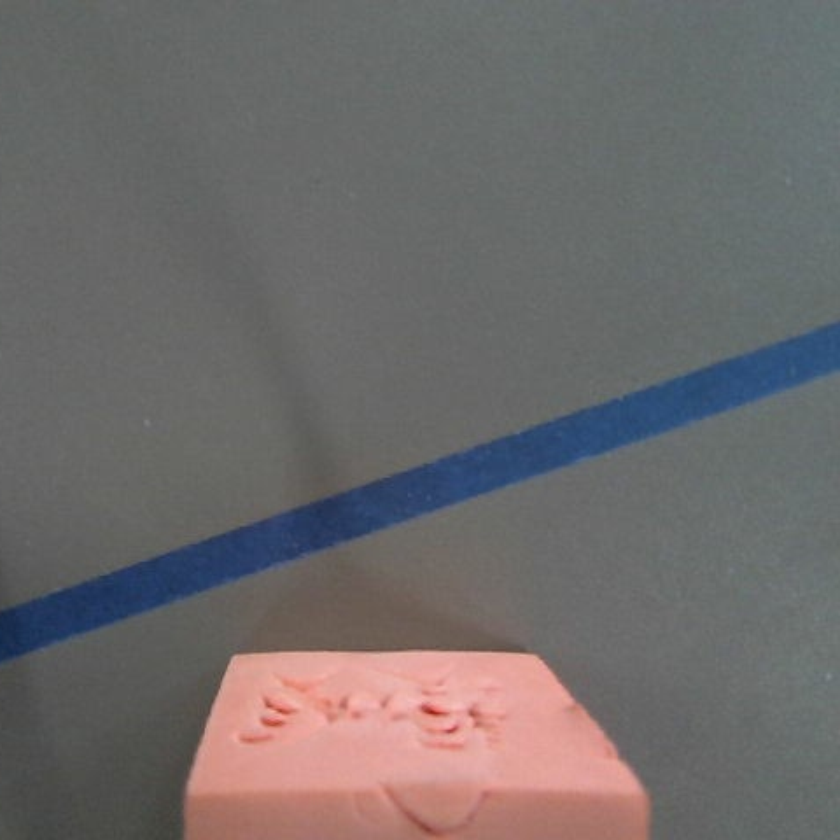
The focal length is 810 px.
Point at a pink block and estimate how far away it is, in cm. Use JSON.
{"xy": [413, 744], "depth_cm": 12.2}
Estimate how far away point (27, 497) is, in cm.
16.1
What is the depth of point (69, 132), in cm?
15.9
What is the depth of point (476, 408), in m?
0.164
